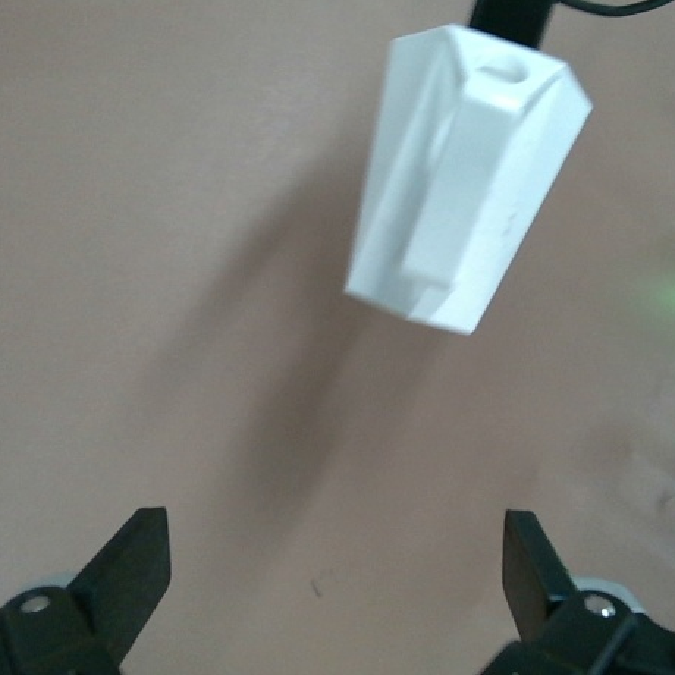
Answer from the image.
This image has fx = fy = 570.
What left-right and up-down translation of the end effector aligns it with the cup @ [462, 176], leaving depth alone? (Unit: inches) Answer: Shift 1.9 inches right and 4.7 inches up.
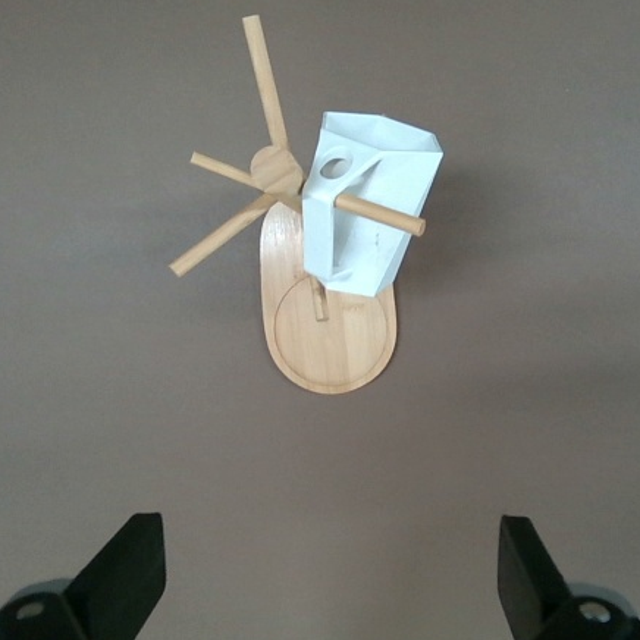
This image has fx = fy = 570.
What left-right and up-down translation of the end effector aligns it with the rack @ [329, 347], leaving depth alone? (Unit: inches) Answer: Shift 1.2 inches left and 0.5 inches up.
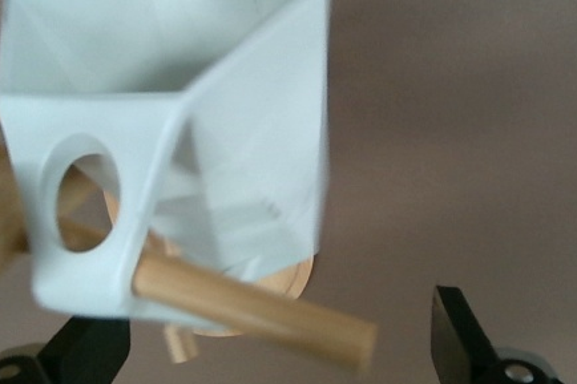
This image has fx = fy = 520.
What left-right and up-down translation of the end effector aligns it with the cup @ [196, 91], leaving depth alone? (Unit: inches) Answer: Shift 0.5 inches left and 2.9 inches up.
